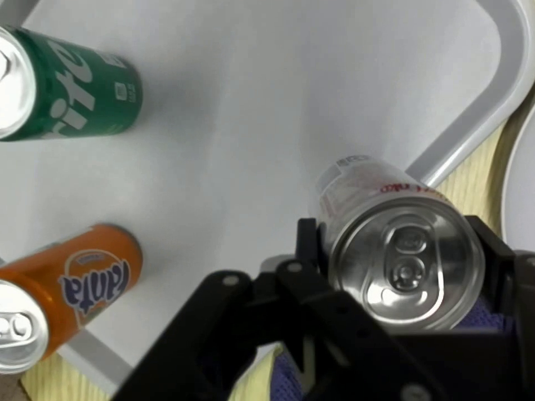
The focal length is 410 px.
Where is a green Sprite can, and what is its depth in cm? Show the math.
Location: (44, 88)
Edges: (48, 37), (48, 138)
Size in pixels = 138 − 37 = 101 px
Real size ≈ 5.1 cm
Depth = focal length × real size ÷ size in pixels = 410 × 5.1 ÷ 101 = 20.7 cm
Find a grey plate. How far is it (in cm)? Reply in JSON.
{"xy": [294, 84], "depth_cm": 28.0}
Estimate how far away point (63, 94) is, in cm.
20.4
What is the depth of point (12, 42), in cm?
18.4
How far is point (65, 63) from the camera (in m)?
0.207
